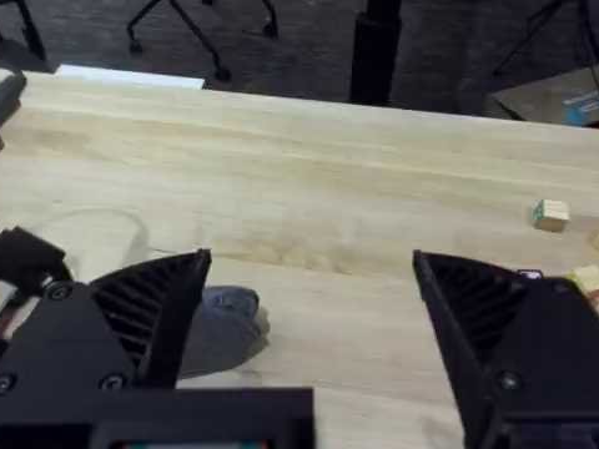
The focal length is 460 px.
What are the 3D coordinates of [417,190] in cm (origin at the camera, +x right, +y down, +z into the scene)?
(16.5, -4.8, 63.7)

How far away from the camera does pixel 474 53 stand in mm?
2394

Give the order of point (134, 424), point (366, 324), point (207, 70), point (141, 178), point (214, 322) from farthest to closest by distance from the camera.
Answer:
1. point (207, 70)
2. point (141, 178)
3. point (366, 324)
4. point (214, 322)
5. point (134, 424)

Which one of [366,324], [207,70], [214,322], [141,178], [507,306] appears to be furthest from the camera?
[207,70]

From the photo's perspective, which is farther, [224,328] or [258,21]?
[258,21]

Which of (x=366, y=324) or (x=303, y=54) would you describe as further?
(x=303, y=54)

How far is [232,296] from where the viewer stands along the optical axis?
46.8 centimetres

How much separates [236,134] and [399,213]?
0.922ft

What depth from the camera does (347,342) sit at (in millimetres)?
511

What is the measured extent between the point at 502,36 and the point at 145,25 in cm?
198.4

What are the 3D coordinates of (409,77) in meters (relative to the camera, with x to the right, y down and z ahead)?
(0.553, -0.735, 2.265)

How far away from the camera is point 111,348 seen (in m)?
0.12

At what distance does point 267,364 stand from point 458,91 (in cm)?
205.4

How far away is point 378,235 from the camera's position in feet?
1.95

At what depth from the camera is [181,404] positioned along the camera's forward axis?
9.8cm

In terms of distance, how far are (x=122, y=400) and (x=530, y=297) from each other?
11.2 cm

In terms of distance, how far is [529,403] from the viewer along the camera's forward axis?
0.10 metres

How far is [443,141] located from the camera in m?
0.69

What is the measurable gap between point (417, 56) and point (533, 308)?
2.48 m

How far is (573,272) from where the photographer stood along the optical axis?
528 mm

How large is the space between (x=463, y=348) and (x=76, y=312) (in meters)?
0.11

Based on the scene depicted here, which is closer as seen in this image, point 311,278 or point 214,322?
point 214,322

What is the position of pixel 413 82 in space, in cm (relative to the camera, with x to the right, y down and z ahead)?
(56.6, -70.4, 224.6)
